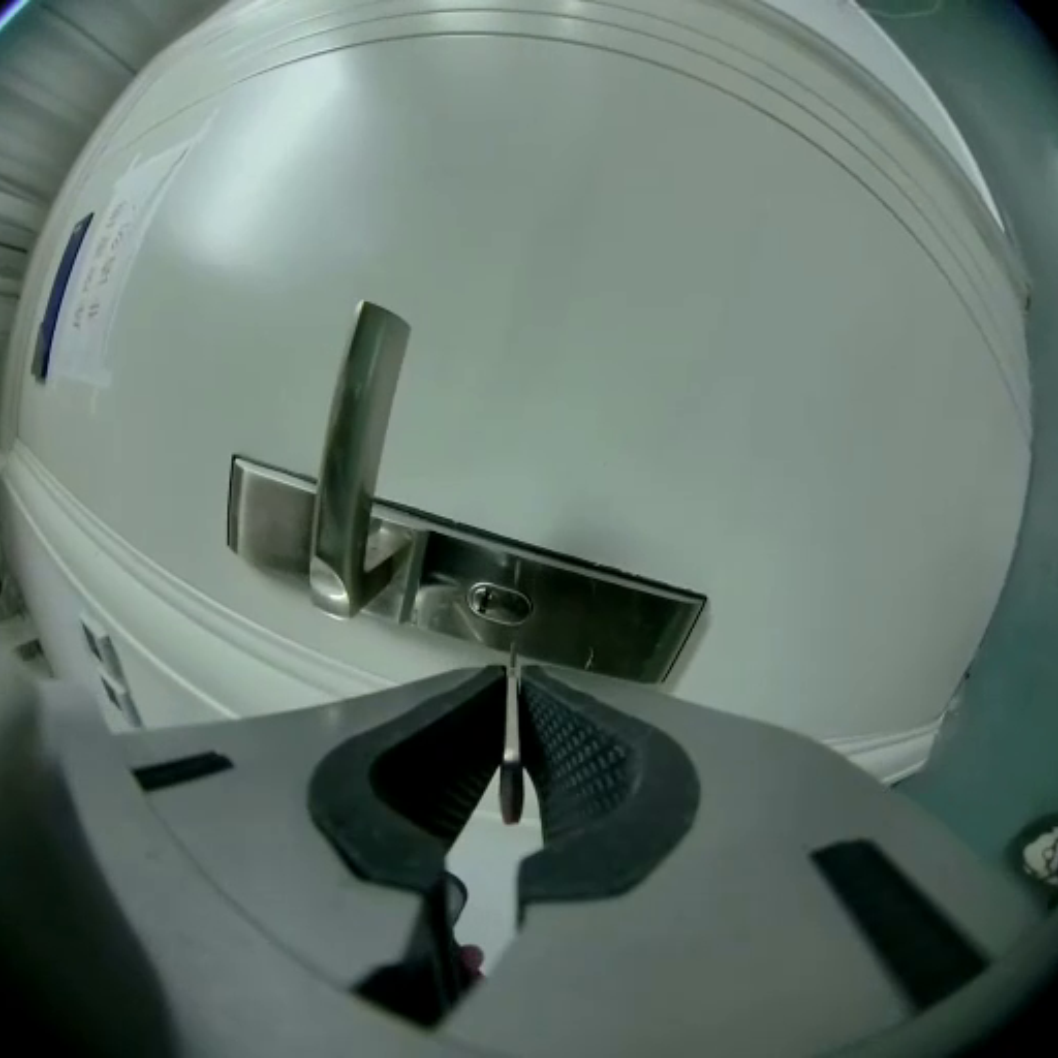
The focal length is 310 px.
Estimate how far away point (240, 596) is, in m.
0.193
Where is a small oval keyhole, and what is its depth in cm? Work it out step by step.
Position in the image: (503, 606)
Endpoints: (465, 596), (532, 613)
Span in pixels = sqrt((532 - 465)^2 + (613 - 596)^2) = 69 px
Physical span: about 4.0 cm
Distance = focal length * physical span / span in pixels = 310 * 4.0 / 69 = 18.0 cm
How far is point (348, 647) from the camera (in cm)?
19.8
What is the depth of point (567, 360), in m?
0.161
